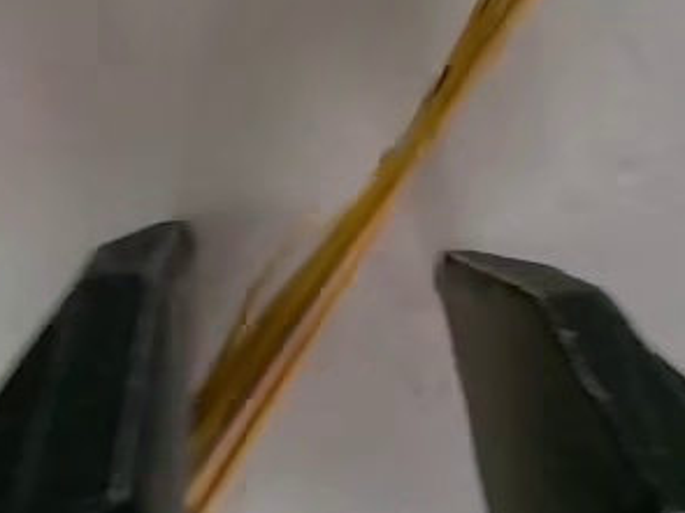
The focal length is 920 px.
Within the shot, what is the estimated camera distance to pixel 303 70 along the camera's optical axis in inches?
4.32

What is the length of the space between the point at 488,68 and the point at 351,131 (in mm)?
18

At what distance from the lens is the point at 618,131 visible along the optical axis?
0.117 m

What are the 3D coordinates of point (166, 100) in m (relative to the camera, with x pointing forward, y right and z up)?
(0.107, -0.021, 0.019)

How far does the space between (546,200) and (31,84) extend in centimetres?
6.4

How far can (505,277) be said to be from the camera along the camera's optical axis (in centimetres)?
8.9

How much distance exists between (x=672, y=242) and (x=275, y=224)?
0.050m

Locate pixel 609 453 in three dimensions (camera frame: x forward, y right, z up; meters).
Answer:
(0.070, 0.019, -0.014)

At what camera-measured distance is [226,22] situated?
0.107m

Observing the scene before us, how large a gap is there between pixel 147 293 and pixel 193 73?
0.040m

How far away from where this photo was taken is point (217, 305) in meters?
0.110

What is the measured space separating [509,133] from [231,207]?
0.035m

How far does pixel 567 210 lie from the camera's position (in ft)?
0.382

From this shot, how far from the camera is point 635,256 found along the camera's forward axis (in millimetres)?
119

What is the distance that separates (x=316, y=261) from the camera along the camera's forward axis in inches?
4.37

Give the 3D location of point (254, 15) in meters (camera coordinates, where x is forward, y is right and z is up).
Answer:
(0.108, -0.011, 0.029)

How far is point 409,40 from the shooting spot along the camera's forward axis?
0.111 meters
